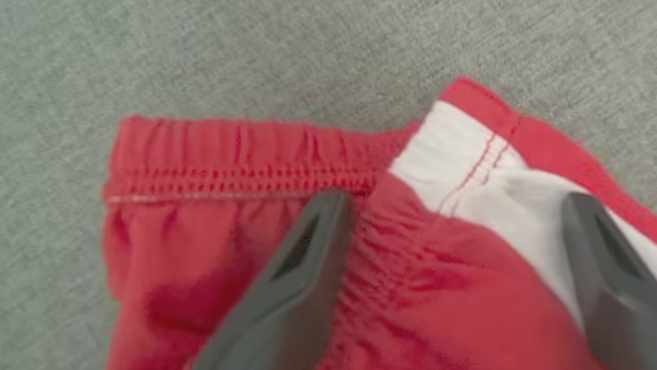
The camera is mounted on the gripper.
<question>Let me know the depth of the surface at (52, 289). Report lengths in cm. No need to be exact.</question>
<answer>13 cm, roughly.</answer>
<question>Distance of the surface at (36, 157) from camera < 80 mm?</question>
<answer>No.</answer>
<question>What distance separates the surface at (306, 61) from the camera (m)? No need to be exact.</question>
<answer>0.13 m or so.</answer>
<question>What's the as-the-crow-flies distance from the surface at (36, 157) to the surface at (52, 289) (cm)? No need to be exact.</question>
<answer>3 cm</answer>
